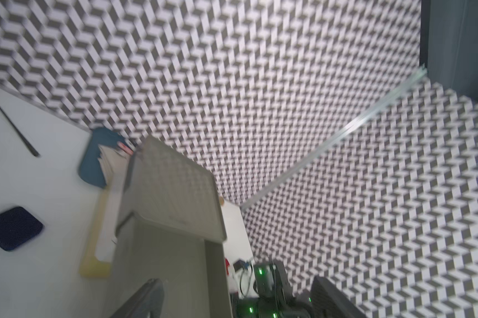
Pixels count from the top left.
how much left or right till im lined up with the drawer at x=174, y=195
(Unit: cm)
left 10.6 cm

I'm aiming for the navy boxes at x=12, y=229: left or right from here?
left

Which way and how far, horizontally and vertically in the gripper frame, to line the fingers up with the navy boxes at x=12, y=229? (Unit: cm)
left 36.0 cm / down 12.3 cm

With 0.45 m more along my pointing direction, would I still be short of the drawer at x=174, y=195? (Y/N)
N

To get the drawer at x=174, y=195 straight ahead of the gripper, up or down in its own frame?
down

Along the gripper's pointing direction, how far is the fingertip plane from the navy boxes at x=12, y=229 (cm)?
approximately 17.7 cm

